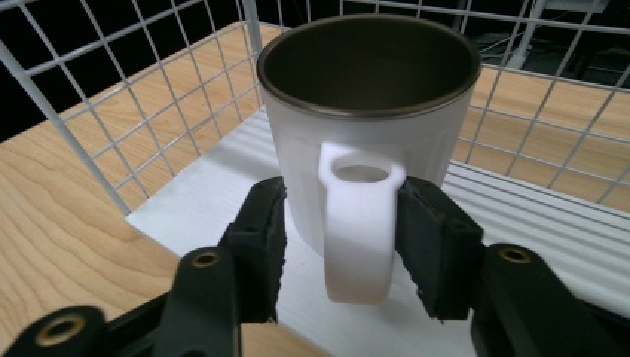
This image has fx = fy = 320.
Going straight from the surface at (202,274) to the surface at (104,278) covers 183 millimeters.
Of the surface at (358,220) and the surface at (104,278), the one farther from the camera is the surface at (104,278).
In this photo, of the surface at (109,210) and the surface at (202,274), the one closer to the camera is the surface at (202,274).
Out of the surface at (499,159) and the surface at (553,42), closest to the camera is the surface at (499,159).
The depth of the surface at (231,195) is 223 millimeters.
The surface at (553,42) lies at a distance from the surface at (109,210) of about 2223 millimeters.
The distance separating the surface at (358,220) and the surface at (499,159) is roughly 206 millimeters.
